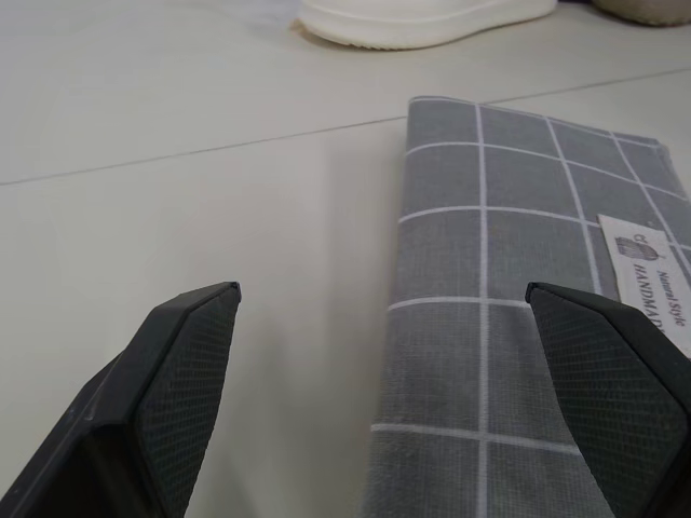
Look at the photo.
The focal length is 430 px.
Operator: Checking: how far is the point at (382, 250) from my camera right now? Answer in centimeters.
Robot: 18.1 cm
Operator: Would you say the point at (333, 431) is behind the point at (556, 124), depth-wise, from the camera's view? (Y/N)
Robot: N
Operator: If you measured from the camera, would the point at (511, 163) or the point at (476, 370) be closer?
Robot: The point at (476, 370)
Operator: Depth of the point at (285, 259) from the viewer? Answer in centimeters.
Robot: 17.8 cm
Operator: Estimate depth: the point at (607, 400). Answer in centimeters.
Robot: 7.2 cm
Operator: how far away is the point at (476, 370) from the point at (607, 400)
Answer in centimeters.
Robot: 4.1 cm
